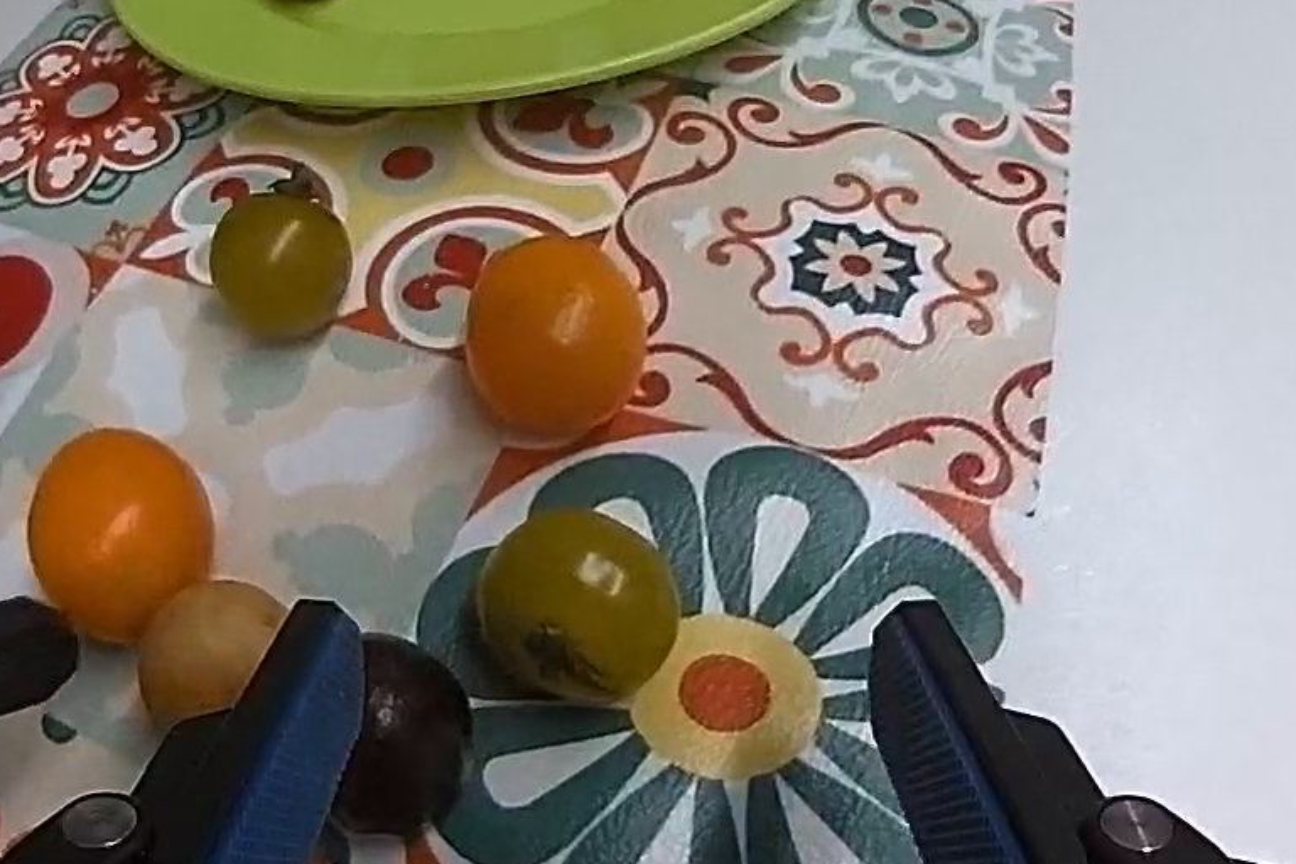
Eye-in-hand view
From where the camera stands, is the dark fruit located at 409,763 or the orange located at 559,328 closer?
The dark fruit
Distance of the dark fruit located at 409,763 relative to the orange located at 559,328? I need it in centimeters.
7.1 centimeters
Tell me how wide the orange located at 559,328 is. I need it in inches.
1.2 inches
